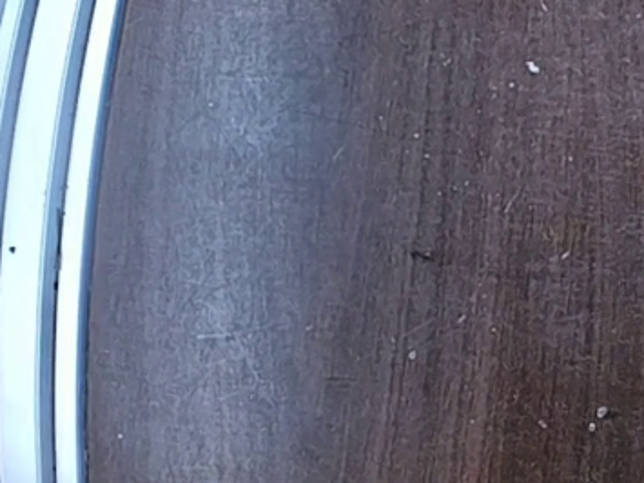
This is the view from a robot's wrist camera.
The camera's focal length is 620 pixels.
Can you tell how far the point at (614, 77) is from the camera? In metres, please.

Around 0.194 m

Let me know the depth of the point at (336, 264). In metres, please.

Around 0.205 m

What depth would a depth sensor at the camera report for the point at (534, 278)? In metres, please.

Around 0.195 m

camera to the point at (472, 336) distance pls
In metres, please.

Around 0.197 m

